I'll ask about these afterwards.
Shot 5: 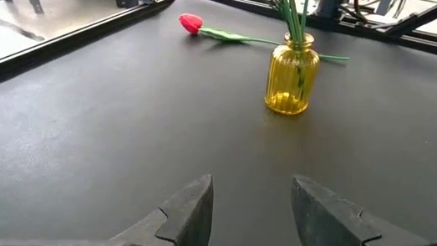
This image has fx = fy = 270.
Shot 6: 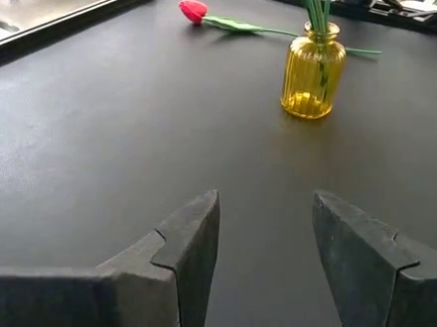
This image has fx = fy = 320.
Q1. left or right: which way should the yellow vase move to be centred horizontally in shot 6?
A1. Left

